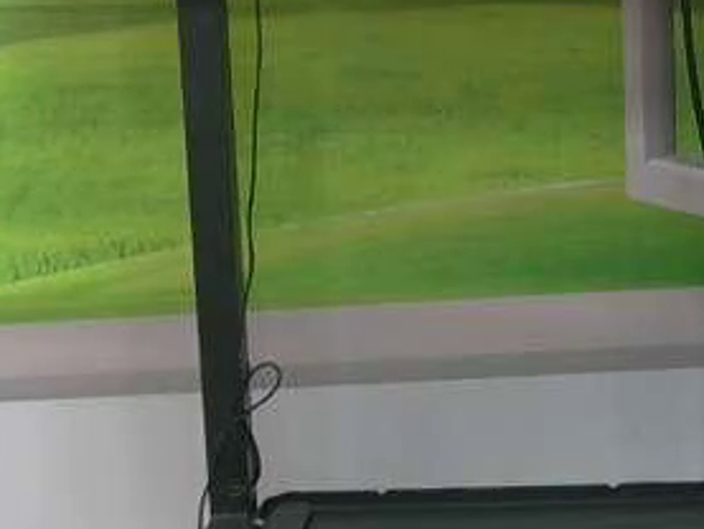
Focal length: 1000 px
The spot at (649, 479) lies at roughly 107.0cm from the camera.
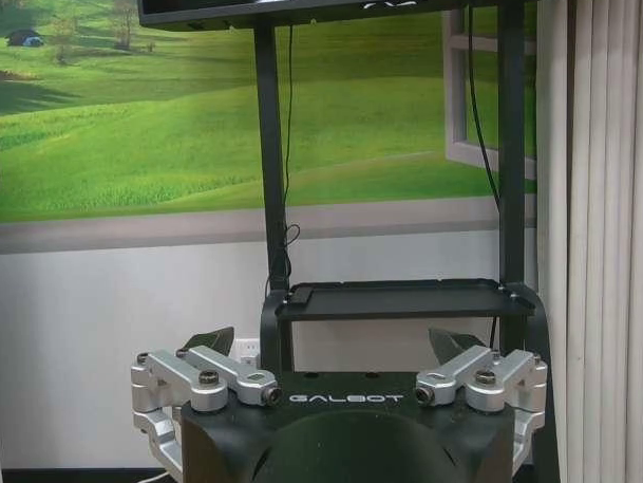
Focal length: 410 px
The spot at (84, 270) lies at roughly 109.9cm from the camera.
